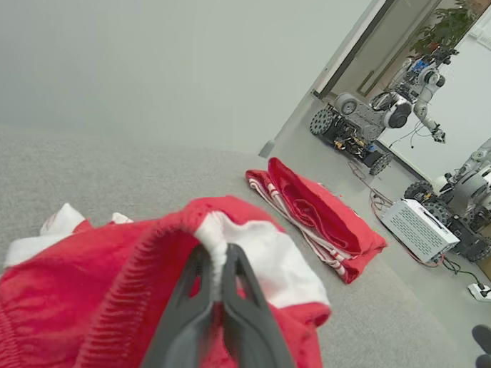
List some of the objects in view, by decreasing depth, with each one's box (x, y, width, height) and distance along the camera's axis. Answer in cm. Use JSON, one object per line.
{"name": "wheeled robot", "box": [310, 48, 147, 127], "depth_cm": 269.1}
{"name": "white metal box", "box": [381, 199, 77, 63], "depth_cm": 185.1}

